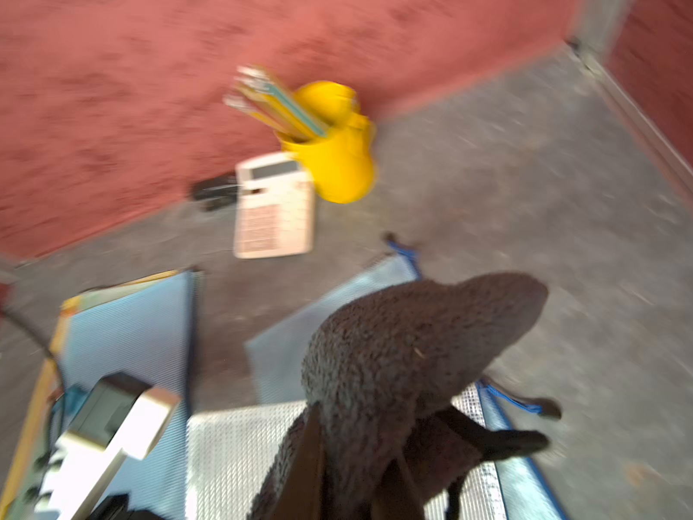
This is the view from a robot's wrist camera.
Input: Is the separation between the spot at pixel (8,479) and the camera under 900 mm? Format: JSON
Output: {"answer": true}
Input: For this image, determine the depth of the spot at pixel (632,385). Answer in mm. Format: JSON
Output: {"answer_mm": 255}
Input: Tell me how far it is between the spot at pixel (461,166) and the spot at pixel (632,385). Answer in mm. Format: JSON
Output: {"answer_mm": 278}
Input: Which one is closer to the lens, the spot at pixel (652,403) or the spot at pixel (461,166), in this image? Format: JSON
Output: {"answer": "spot at pixel (652,403)"}
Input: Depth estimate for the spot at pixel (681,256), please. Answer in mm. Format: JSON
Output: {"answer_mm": 277}
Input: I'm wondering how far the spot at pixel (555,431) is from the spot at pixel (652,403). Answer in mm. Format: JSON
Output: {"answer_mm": 80}
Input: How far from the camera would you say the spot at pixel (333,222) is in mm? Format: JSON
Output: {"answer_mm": 430}
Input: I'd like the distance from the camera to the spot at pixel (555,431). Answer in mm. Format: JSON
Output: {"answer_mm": 261}
